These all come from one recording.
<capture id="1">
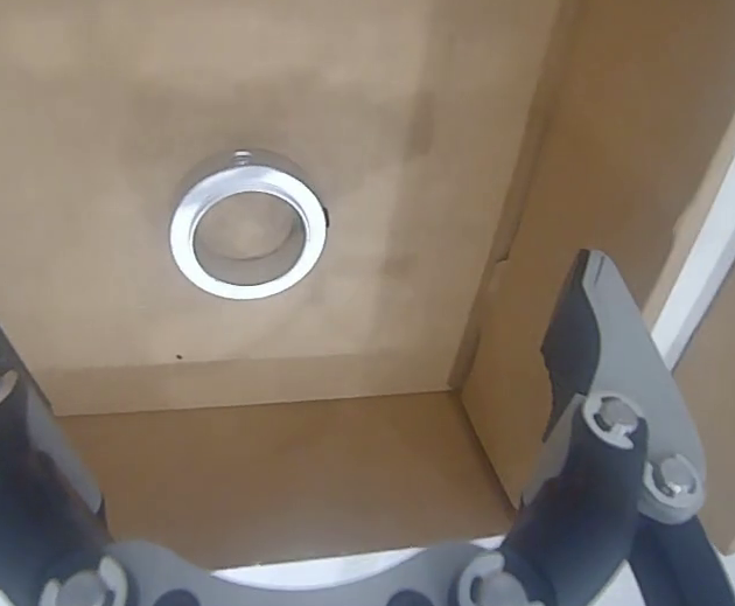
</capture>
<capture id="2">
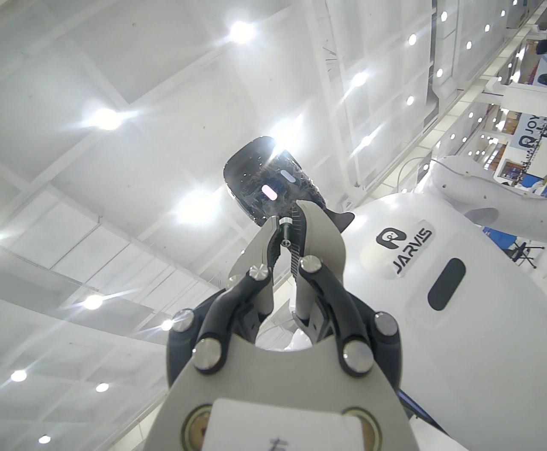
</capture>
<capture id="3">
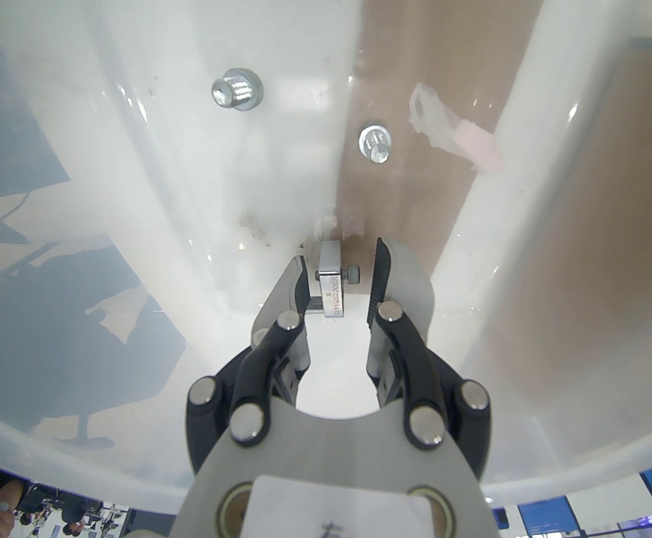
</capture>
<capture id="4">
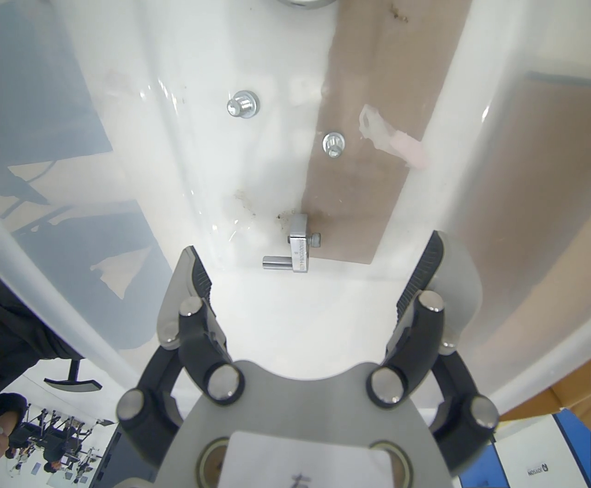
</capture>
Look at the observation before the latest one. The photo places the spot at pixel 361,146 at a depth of 97 millimeters.
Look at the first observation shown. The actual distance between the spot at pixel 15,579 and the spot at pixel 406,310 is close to 170 millimeters.
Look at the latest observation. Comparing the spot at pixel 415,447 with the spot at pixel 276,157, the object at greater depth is the spot at pixel 276,157.
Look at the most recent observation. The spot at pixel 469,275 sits 86 millimeters from the camera.
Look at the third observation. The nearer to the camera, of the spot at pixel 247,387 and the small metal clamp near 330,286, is the spot at pixel 247,387.
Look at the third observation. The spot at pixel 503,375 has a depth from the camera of 144 millimeters.
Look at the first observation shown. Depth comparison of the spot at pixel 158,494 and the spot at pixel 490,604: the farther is the spot at pixel 158,494.
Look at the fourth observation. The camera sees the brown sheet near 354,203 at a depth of 148 millimeters.
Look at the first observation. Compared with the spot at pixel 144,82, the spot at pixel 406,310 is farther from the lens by 75 millimeters.
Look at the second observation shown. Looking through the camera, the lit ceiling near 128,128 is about 2175 millimeters away.
